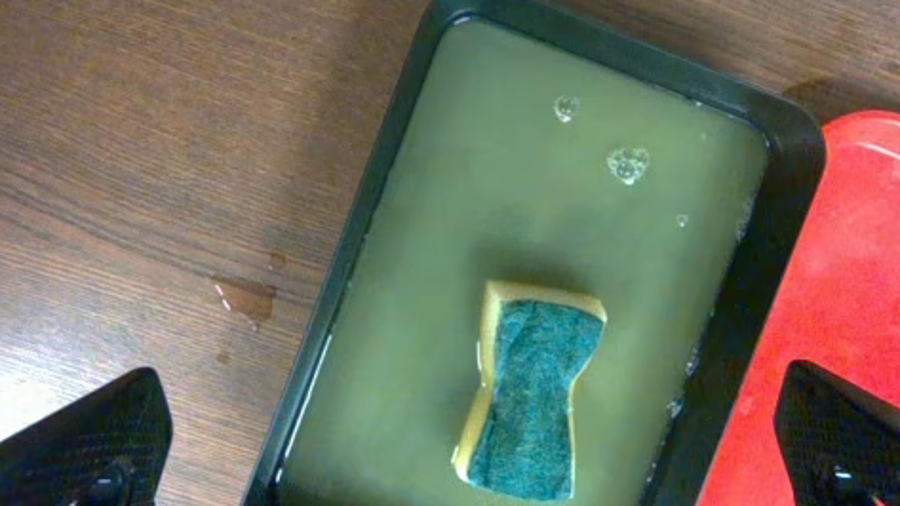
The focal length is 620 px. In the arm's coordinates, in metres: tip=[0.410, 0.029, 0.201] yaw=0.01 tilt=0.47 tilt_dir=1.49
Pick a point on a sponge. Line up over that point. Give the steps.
Sponge: at (541, 322)
Where the gripper would land: (454, 252)
Gap right in the image ≈ 0.039 m
Gap up in the image ≈ -0.028 m
Image right, in the arm's axes = (cos(yaw), sin(yaw)) = (cos(0.01), sin(0.01)) = (1.000, 0.010)
Image up, in the arm's axes = (-sin(yaw), cos(yaw)) = (-0.010, 1.000)
Move = gap right × image right + gap up × image up = 0.039 × (1.000, 0.010) + (-0.028) × (-0.010, 1.000) = (0.039, -0.028) m
New position = tip + move = (0.410, 0.029) + (0.039, -0.028) = (0.449, 0.001) m
Distance to move = √(0.039² + (-0.028)²) = 0.048 m
Lined up to begin with (within 0.02 m)? 0.048 ≥ 0.02, so no
